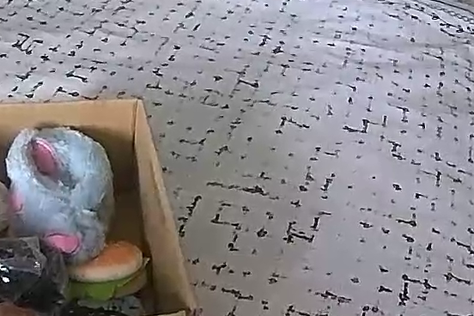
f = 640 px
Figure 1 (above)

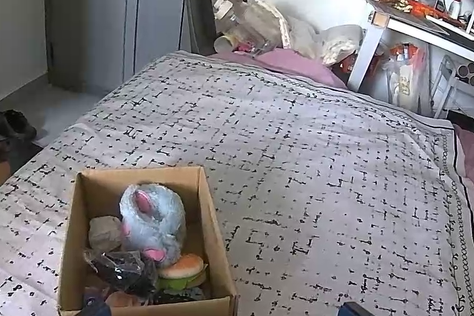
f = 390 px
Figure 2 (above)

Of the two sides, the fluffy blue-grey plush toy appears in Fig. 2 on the left.
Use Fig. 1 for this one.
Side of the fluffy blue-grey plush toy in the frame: left.
